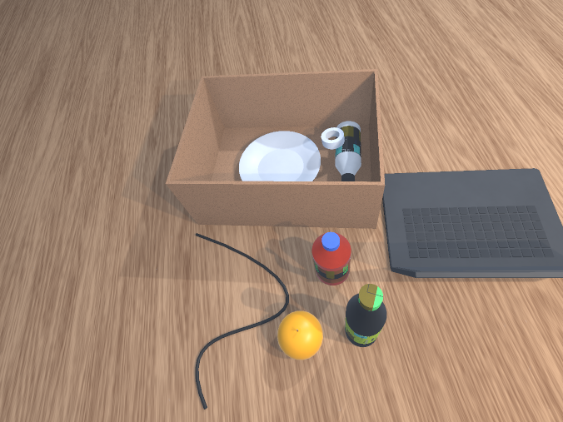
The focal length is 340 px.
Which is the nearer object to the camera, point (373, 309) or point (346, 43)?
point (373, 309)

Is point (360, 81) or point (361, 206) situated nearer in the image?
point (361, 206)

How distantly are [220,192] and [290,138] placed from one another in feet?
0.934

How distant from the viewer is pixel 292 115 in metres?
0.849

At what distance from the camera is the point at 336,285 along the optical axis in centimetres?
66.8

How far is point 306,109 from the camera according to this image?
0.826 meters

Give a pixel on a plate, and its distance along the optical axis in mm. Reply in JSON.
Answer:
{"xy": [280, 158], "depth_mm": 835}

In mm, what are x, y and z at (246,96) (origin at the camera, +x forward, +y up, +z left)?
(812, 277, 84)

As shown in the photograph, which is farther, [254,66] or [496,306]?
[254,66]

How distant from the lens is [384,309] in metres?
0.488

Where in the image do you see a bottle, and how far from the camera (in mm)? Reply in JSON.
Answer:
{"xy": [365, 315], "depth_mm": 457}

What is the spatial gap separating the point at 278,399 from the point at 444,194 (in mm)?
520

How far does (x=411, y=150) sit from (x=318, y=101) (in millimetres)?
253

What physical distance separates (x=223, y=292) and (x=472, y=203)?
1.807 feet

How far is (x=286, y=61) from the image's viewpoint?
1027mm

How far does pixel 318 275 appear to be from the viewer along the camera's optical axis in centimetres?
66.2

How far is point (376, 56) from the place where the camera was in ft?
3.215

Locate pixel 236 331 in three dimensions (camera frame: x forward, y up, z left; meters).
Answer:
(0.650, -0.227, 0.084)

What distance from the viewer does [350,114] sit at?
824mm
